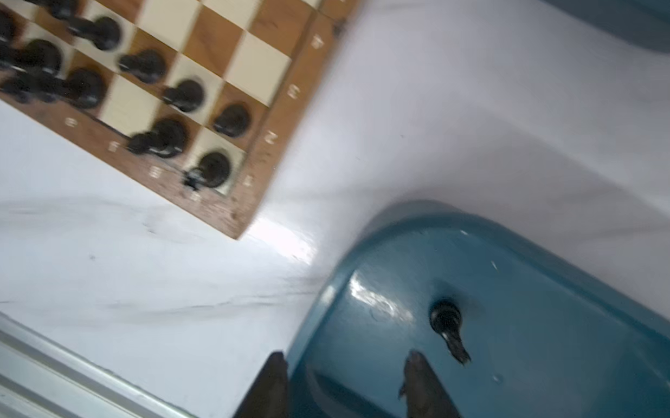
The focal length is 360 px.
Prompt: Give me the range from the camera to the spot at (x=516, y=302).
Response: 21.0 centimetres

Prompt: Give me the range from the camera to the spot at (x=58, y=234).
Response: 22.9 centimetres

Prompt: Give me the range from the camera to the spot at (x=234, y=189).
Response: 19.5 centimetres

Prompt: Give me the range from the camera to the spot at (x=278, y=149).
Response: 18.7 centimetres

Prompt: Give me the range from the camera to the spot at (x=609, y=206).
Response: 19.4 centimetres

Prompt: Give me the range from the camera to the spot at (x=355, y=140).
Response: 19.7 centimetres

